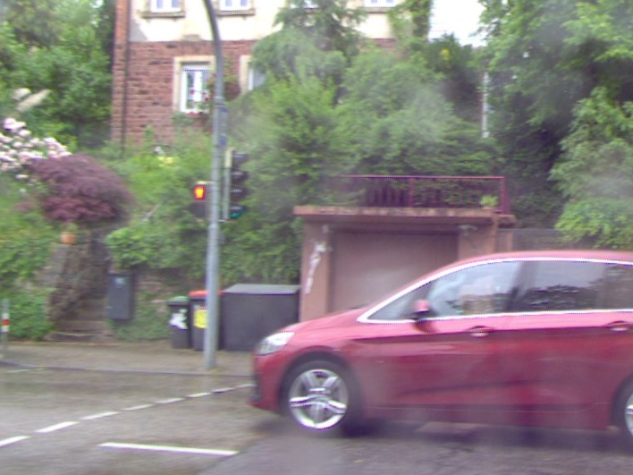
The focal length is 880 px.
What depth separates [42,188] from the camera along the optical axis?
18897mm

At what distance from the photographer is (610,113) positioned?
14.9 m

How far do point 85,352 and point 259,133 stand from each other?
15.5 ft

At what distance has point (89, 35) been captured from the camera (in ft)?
93.3

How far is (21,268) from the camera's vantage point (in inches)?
707

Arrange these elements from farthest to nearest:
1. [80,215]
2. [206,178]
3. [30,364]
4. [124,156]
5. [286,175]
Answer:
[124,156]
[80,215]
[30,364]
[286,175]
[206,178]

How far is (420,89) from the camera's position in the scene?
18139mm

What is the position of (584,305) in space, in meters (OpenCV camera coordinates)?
(2.14, 0.52, 6.80)

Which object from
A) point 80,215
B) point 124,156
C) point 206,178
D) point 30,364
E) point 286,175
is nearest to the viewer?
point 206,178

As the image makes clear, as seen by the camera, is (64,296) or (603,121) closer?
(603,121)

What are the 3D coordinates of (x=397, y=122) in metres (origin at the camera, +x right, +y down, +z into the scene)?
(1.65, -2.20, 17.46)

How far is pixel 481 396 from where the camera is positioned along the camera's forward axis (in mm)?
6977

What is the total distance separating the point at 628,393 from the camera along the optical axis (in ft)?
21.7

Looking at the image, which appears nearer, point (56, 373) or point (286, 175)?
point (286, 175)

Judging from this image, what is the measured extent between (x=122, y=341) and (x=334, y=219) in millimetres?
4742

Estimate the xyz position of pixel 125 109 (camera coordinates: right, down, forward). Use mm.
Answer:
(-5337, -3501, 26221)

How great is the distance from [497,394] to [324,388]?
4.93 ft

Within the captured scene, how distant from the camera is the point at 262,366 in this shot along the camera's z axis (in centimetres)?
764

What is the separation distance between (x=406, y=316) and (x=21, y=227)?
12889 millimetres

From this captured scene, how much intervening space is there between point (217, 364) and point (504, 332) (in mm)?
7832

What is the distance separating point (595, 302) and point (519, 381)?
858mm

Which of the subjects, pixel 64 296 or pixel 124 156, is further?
pixel 124 156

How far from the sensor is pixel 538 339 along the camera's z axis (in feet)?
22.5
